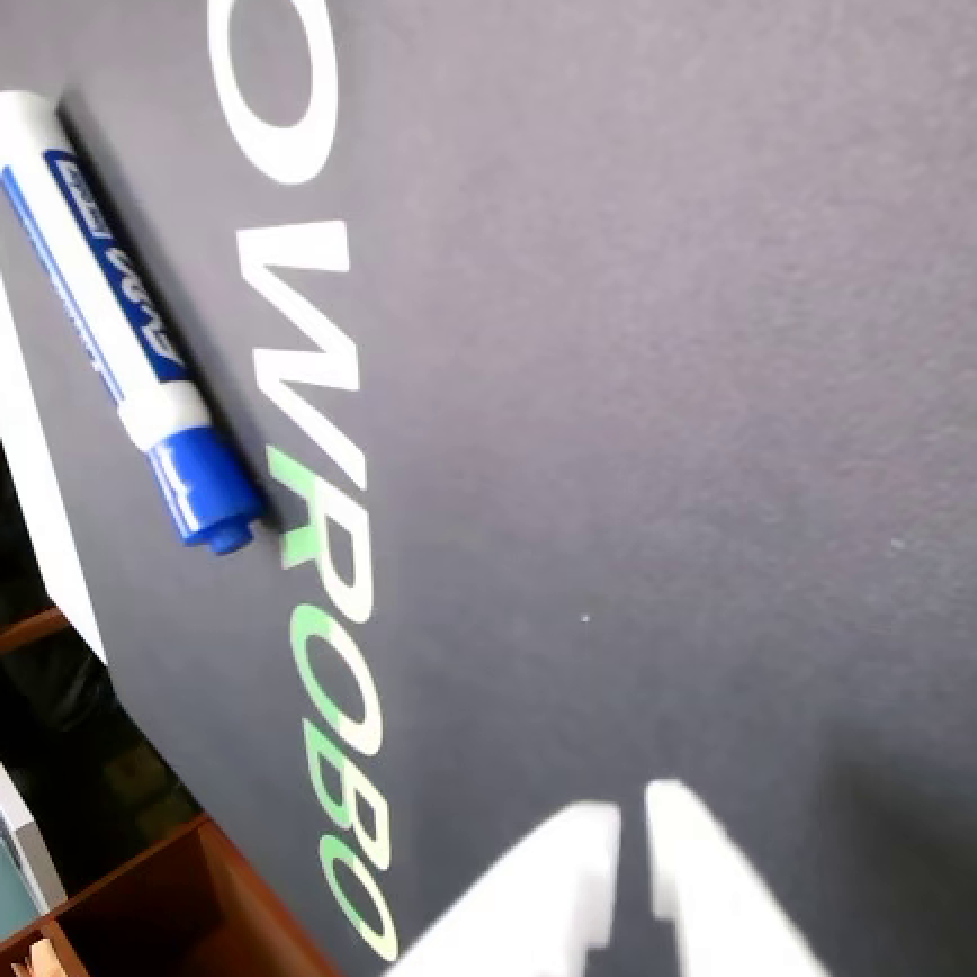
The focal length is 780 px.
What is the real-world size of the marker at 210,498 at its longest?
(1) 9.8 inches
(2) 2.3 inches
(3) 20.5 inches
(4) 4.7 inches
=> 4
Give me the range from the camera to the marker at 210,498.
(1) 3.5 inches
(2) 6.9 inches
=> 2
